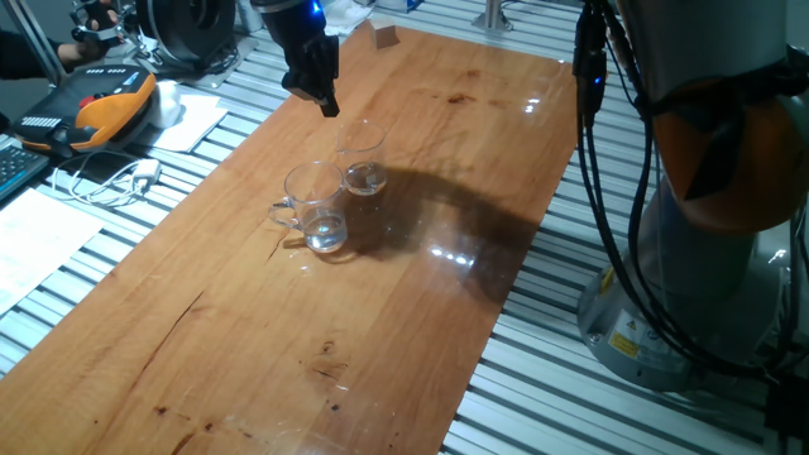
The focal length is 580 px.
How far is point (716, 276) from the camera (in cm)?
64.2
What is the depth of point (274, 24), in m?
0.719
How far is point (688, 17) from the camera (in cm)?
45.8
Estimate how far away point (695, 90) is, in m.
0.475
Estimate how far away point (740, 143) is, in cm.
46.8
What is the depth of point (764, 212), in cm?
48.3
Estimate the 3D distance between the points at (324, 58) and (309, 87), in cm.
5.0
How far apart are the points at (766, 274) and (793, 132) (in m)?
0.255
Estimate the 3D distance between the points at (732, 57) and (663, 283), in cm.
28.9
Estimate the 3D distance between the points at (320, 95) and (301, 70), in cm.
5.1
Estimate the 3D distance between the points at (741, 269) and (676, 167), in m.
0.213
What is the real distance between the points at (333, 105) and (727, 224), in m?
0.528
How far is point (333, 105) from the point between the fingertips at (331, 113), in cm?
2.0
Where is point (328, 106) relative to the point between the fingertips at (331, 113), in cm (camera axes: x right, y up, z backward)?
-0.3, 0.5, 2.2
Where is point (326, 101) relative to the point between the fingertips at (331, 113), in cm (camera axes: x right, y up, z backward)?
-0.4, 1.1, 2.7
